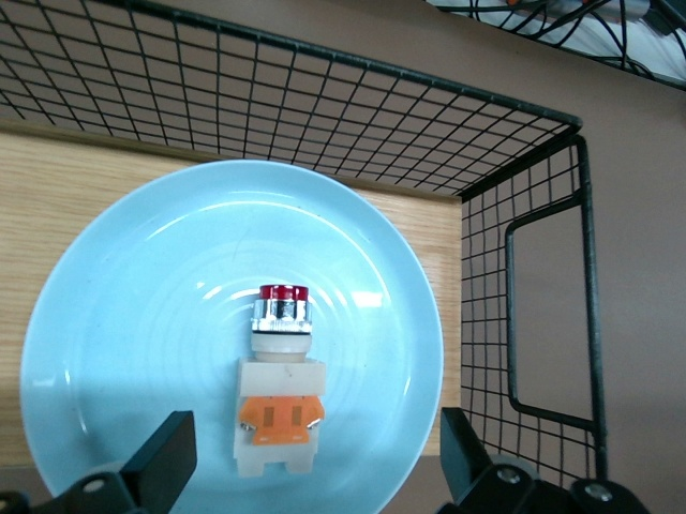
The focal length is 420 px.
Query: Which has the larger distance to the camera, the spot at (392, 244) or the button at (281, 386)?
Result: The spot at (392, 244) is deeper.
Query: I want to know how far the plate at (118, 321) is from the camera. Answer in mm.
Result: It's roughly 190 mm from the lens.
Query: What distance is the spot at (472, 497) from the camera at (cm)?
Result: Roughly 9.2 cm from the viewpoint.
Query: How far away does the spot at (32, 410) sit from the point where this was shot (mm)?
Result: Somewhere near 163 mm.
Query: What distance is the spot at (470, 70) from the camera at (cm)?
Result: I'd say 49.3 cm.
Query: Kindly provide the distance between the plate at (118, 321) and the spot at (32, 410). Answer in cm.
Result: About 4.6 cm, straight-line.
